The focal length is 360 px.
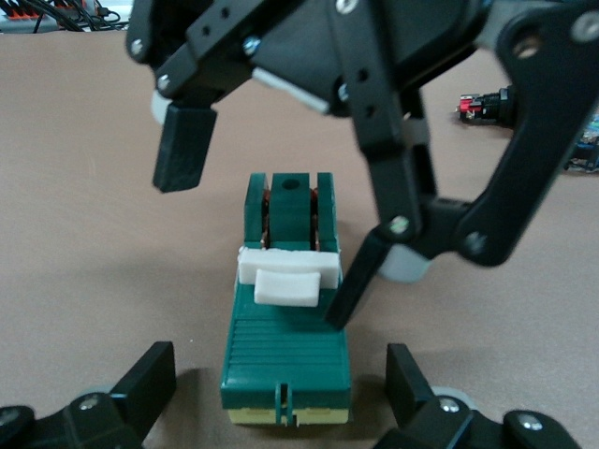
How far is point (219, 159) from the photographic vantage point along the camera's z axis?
11.28 inches

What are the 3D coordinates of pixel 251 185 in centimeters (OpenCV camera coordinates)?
(-2.4, -2.0, 17.3)

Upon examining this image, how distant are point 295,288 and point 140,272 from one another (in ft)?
0.36

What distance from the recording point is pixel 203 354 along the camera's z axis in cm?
16.0

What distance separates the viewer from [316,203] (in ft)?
0.56

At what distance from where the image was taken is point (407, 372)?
0.12m

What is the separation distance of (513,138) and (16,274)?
240mm

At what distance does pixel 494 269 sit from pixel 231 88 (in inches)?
6.33

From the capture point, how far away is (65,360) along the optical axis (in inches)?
6.24

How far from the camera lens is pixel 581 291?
0.18 m

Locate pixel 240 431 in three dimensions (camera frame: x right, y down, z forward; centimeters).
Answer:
(-2.3, 7.6, 13.5)

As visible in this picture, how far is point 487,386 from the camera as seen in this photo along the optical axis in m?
0.15

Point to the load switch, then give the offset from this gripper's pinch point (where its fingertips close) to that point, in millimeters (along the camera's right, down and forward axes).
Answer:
(285, 323), offset (4, -28, -31)

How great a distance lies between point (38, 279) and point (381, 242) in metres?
0.19

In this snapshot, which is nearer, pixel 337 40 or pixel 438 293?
pixel 337 40

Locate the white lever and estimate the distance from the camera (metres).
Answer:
[285,278], 0.132 metres

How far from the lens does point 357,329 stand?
6.61 inches

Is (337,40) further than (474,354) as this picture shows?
No

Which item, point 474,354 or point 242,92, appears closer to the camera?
point 474,354
